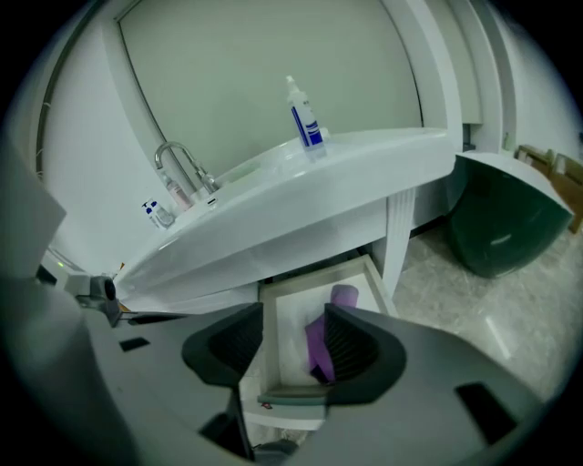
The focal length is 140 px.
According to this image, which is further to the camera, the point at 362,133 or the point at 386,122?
the point at 386,122

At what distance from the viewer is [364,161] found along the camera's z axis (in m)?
0.093

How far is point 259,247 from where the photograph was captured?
0.180m

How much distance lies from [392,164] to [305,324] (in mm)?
316

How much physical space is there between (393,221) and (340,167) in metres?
0.139

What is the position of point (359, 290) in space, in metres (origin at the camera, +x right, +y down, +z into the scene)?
(0.147, 0.125, 0.277)

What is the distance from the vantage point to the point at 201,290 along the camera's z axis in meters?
0.238

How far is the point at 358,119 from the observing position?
58.5cm

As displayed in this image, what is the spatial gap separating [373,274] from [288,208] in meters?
0.222

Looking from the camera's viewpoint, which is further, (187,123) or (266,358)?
(187,123)

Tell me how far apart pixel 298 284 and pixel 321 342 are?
12.9 cm

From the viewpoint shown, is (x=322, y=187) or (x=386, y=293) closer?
(x=322, y=187)

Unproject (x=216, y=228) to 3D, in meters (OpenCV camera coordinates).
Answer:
(-0.071, -0.005, 0.117)

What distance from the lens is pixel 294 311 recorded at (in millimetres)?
297

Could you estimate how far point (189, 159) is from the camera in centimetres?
40.8

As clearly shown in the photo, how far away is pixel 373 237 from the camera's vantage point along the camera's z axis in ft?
0.631

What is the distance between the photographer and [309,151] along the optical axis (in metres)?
0.395
